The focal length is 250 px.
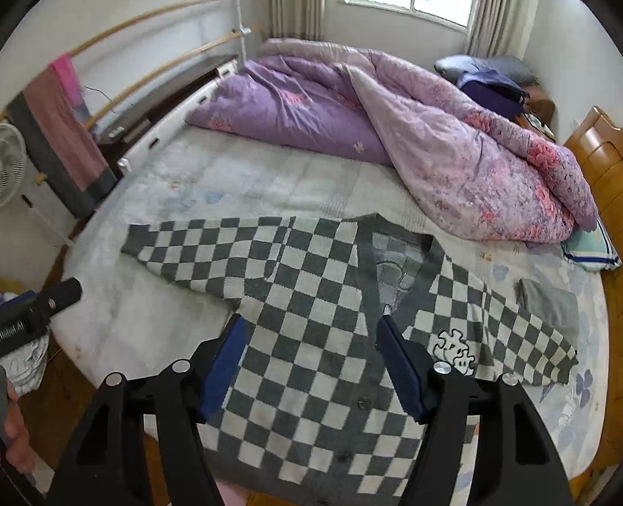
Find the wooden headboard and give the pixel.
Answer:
(603,162)

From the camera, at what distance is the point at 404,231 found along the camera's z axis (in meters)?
0.603

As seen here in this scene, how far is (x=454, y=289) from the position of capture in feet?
1.695

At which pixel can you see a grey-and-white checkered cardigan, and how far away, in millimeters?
[334,267], 536 millimeters

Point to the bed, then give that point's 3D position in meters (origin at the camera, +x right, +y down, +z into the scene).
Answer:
(156, 315), at (-0.348, 0.139, 0.470)

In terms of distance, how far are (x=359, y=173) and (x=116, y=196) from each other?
810 mm

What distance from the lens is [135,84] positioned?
3.171 ft

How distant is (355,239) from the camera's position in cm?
57.3

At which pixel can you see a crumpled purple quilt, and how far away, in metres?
[409,115], 0.625 metres

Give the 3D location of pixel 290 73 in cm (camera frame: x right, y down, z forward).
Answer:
(-8.9, -78.1, 87.9)

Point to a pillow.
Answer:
(591, 251)

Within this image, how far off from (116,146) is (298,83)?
3.540ft

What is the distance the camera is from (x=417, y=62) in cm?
193.3

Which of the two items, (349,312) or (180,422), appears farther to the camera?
(349,312)

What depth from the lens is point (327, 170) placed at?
70.8 cm

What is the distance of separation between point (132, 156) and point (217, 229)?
3.619 ft

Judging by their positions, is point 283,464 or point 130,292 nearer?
point 283,464

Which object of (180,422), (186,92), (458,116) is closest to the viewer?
(180,422)

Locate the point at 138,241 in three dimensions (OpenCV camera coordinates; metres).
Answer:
(-0.468, -0.033, 0.557)

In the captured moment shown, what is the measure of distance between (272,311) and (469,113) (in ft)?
3.060

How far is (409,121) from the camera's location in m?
0.614

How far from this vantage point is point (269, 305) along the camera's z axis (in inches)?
19.21

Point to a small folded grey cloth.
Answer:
(549, 302)
